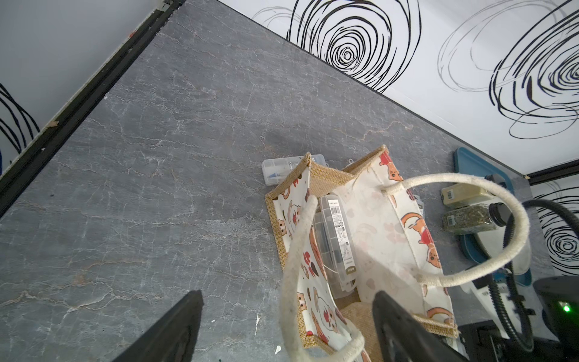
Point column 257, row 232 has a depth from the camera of 0.325 m.
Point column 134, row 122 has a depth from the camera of 0.316 m.
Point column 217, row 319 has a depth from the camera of 0.270 m.
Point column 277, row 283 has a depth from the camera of 0.309 m.
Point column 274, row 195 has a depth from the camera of 0.340 m.
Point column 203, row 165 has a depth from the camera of 0.329 m.
